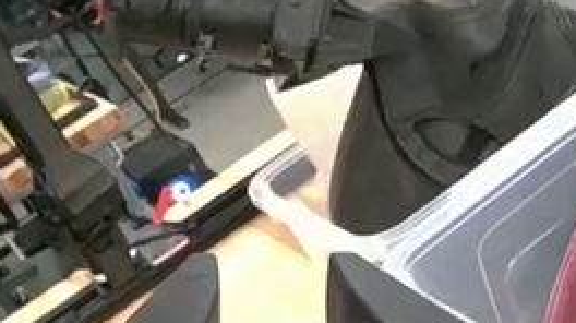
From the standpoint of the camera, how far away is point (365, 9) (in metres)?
0.49

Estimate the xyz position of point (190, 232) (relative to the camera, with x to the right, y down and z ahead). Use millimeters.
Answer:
(-117, 84, 837)

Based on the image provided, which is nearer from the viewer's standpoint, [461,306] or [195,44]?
[461,306]

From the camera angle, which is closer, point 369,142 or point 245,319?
point 369,142

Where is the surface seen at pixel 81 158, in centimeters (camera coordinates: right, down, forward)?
(-21.9, -0.3, 73.6)

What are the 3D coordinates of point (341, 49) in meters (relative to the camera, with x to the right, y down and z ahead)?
(0.034, -0.073, 0.469)

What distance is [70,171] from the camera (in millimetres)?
724

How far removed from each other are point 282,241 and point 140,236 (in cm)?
19.4

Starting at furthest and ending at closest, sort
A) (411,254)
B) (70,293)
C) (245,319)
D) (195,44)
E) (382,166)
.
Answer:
(70,293) → (245,319) → (382,166) → (195,44) → (411,254)

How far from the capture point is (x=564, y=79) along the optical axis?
0.49 m

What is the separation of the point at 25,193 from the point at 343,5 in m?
1.46

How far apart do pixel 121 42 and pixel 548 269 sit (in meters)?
0.30

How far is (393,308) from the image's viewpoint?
8.8 cm

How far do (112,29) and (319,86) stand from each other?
26.3 cm

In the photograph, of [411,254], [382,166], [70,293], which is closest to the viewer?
[411,254]

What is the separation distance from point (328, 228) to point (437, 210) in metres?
0.07

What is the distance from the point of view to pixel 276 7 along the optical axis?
1.463 feet

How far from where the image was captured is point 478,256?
1.223 feet

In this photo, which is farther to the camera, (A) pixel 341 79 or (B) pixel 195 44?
(A) pixel 341 79

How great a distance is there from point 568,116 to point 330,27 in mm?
153

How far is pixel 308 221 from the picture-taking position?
1.415 ft

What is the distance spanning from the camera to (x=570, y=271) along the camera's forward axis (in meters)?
0.38

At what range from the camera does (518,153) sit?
388 mm
